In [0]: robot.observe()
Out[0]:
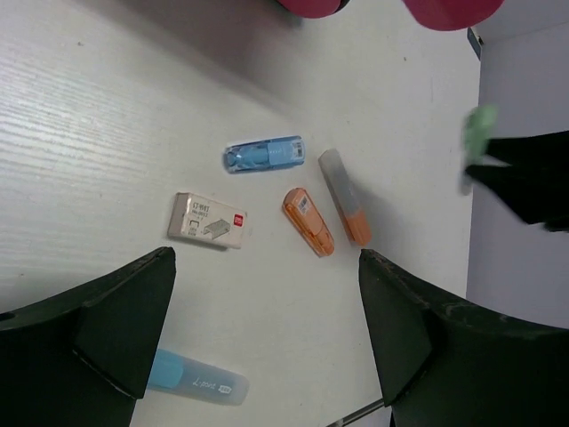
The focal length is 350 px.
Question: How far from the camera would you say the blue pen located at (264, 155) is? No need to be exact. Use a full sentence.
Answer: The blue pen located at (264, 155) is at a depth of 29 cm.

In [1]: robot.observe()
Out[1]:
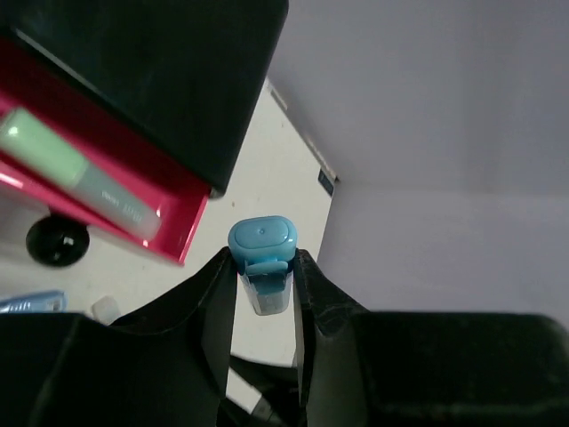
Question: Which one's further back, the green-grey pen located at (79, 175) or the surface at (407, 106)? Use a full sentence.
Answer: Of the two, the green-grey pen located at (79, 175) and the surface at (407, 106), the farther is the surface at (407, 106).

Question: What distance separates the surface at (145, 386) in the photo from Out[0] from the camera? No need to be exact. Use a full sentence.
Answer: Looking through the camera, the surface at (145, 386) in the photo from Out[0] is about 12 cm away.

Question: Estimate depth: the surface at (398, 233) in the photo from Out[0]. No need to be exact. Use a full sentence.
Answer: The distance from the camera to the surface at (398, 233) in the photo from Out[0] is 50 cm.

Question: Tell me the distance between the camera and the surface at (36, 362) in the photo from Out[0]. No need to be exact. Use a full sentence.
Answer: From where the picture was taken, the surface at (36, 362) in the photo from Out[0] is about 7 cm away.

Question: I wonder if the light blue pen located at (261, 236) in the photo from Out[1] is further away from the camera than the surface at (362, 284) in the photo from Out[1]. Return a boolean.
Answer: False

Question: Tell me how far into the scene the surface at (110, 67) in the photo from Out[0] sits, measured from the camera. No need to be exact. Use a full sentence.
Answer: The surface at (110, 67) in the photo from Out[0] lies at roughly 21 cm from the camera.

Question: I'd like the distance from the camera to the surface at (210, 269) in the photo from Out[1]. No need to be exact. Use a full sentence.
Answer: The z-distance from the camera to the surface at (210, 269) in the photo from Out[1] is 11 cm.

